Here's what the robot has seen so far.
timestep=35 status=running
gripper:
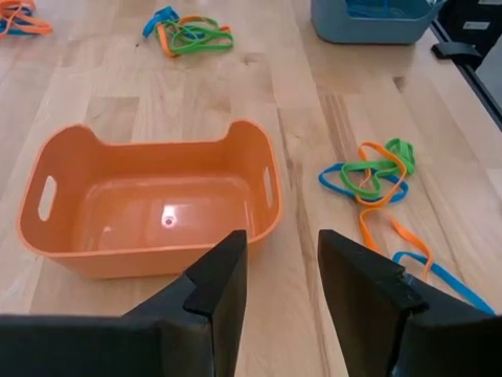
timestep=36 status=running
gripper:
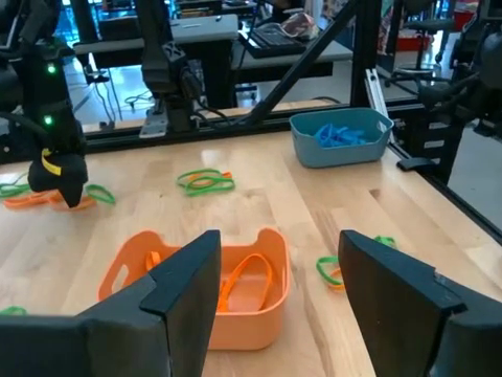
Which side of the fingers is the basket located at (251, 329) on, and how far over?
0.4 inches to the left
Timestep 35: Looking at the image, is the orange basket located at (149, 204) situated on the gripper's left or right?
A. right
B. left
B
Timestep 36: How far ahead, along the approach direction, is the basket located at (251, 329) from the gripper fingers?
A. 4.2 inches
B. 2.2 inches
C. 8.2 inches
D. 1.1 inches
A
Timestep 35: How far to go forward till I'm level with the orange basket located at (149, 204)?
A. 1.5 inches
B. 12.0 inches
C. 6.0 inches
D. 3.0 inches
C
